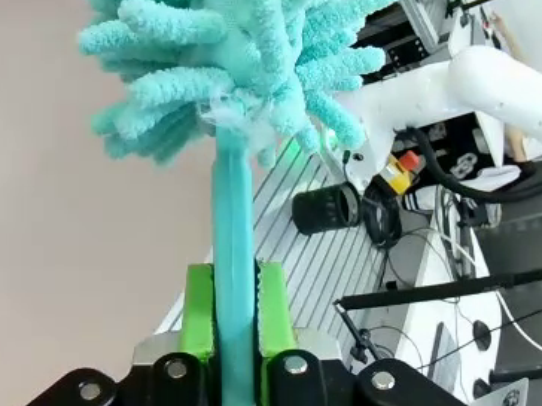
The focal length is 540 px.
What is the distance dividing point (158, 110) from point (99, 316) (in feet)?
1.25

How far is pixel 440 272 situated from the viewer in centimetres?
120.3

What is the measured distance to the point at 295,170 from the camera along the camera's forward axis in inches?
39.49

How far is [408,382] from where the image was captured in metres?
0.10

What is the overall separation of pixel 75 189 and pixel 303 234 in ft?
1.92

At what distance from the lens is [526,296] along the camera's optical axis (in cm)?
334.4

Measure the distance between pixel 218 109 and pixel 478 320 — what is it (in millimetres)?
1460

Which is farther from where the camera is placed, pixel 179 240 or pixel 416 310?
pixel 416 310

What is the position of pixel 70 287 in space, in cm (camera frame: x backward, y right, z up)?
(-43.1, -16.7, -7.4)

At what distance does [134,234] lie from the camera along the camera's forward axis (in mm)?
498

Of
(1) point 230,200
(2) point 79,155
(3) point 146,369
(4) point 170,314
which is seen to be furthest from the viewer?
(4) point 170,314

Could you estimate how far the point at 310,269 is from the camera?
986 mm

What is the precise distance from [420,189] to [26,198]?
1.07 metres

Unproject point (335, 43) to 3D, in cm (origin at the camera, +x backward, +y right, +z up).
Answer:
(-13.1, 1.7, 4.0)

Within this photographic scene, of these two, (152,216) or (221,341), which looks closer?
(221,341)

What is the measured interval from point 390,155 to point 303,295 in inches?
16.65

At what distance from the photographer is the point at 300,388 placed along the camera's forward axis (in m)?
0.10

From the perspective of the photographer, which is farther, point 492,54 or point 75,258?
point 492,54

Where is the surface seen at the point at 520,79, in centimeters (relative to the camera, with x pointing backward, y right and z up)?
(-85.3, 43.7, 20.3)

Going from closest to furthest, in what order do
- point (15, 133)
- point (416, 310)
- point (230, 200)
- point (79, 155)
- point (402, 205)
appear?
point (230, 200)
point (15, 133)
point (79, 155)
point (416, 310)
point (402, 205)

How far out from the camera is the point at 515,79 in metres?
0.85

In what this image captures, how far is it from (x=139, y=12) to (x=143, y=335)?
429 mm

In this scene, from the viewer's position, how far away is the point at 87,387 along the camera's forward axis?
9.5 cm
